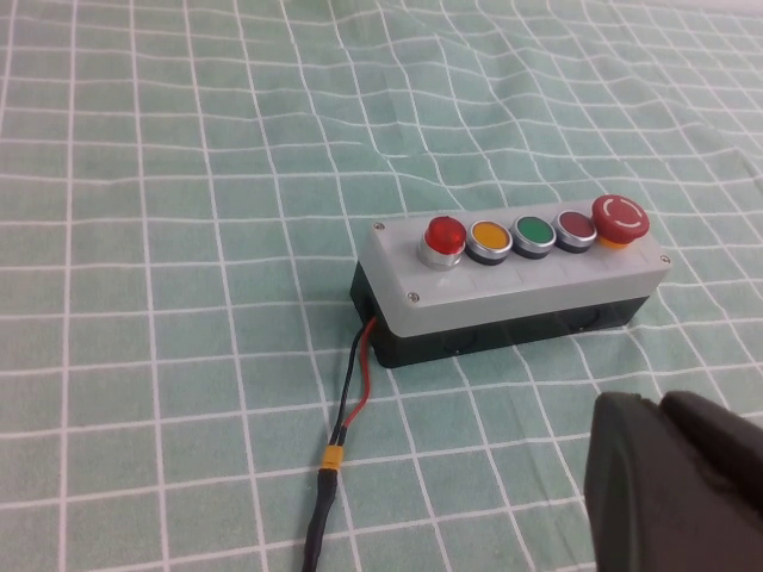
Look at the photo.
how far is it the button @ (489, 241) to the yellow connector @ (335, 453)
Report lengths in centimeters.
~15.9cm.
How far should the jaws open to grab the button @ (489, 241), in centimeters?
~2.6cm.
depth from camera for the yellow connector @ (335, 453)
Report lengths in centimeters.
~40.8cm.
